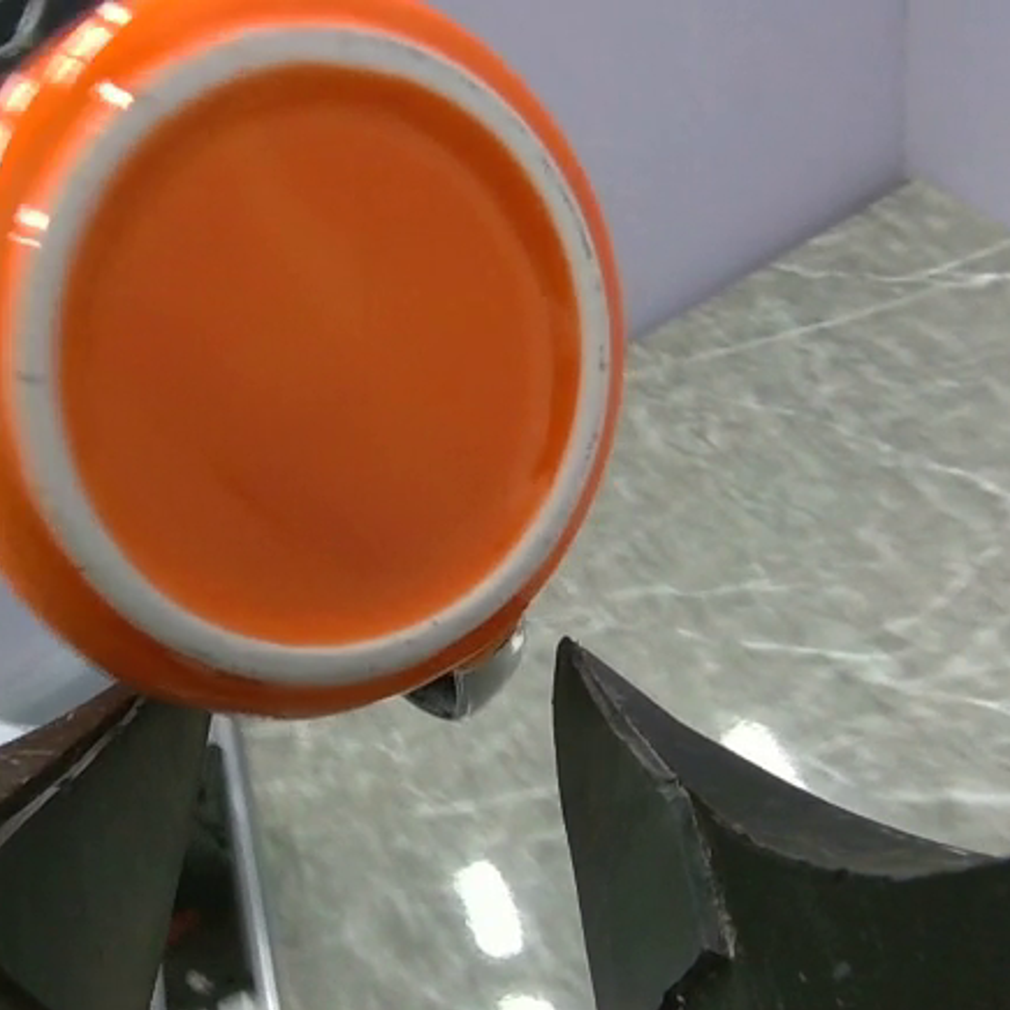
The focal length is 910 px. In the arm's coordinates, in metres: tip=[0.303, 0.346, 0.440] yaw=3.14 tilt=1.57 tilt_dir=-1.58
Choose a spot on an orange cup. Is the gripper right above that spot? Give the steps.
Orange cup: at (260, 306)
Where the gripper would land: (421, 711)
Gap right in the image ~ 0.022 m, ignoring height (the point only appears left of the landing spot because of the viewpoint)
Gap up in the image ~ -0.003 m
Image right, in the arm's axes = (cos(yaw), sin(yaw)) = (cos(3.14), sin(3.14)) = (-1.000, 0.002)
Image up, in the arm's axes = (-sin(yaw), cos(yaw)) = (-0.002, -1.000)
Move = gap right * image right + gap up * image up = 0.022 * (-1.000, 0.002) + (-0.003) * (-0.002, -1.000) = (-0.022, 0.003) m
Target = tip + move = (0.303, 0.346) + (-0.022, 0.003) = (0.281, 0.349) m
Length of the move = sqrt((-0.022)**2 + 0.003**2) = 0.022 m
Lined up (within 0.02 m)? 0.022 >= 0.02, so no
